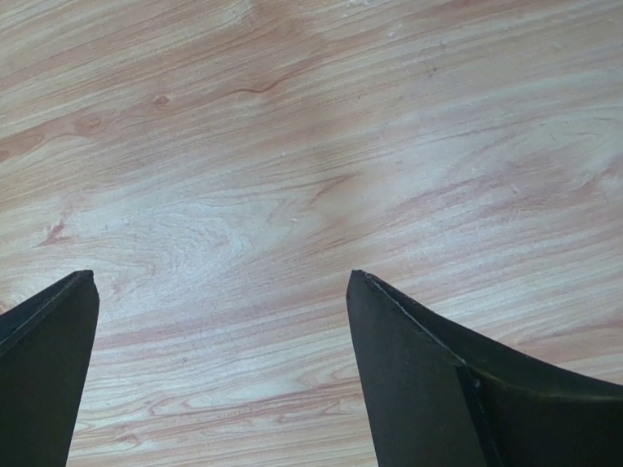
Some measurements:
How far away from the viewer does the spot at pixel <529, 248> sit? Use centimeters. About 30.3 cm
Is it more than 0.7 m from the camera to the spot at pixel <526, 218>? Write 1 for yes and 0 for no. 0
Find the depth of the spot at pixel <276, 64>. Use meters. About 0.294 m
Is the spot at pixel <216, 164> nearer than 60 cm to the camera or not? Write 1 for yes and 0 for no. 1
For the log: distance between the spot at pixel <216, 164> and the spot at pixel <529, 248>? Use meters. About 0.177 m
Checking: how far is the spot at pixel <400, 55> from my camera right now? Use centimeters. About 29.0 cm
